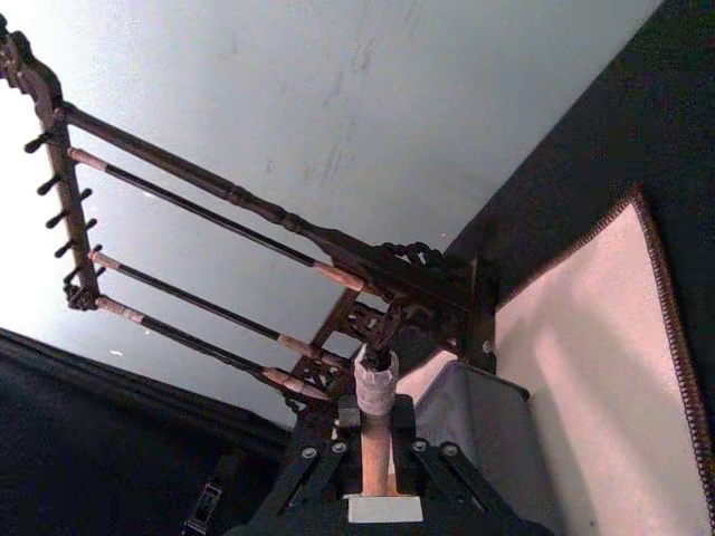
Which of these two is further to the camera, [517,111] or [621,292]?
[517,111]

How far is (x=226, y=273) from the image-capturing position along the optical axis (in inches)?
26.20

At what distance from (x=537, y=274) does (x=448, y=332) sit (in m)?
0.070

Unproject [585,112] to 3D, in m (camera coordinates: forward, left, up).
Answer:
(0.323, -0.171, 0.116)

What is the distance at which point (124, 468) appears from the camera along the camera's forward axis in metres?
0.976

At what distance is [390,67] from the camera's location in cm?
36.9

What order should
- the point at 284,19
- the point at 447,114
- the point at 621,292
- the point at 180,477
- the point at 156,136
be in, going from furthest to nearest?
the point at 180,477 → the point at 156,136 → the point at 447,114 → the point at 284,19 → the point at 621,292

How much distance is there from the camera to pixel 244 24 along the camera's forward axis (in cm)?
37.1

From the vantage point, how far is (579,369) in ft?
0.709

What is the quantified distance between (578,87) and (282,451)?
1034mm

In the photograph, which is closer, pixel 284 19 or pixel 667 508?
pixel 667 508

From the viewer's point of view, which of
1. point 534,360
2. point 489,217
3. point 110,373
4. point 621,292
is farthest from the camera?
point 110,373

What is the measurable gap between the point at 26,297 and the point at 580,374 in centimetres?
105.7

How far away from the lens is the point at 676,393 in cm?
16.3

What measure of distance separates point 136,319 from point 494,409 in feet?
1.224

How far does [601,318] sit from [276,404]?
924 millimetres

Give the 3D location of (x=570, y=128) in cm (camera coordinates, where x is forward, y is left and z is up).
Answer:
(33.6, -16.6, 10.7)

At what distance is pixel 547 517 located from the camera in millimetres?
186

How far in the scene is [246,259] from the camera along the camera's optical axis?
2.061 ft

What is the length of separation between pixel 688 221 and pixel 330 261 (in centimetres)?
42.7

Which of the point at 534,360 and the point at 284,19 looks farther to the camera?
the point at 284,19

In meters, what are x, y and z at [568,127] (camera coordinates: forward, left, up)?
(0.341, -0.166, 0.110)

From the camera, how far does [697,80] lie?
225mm
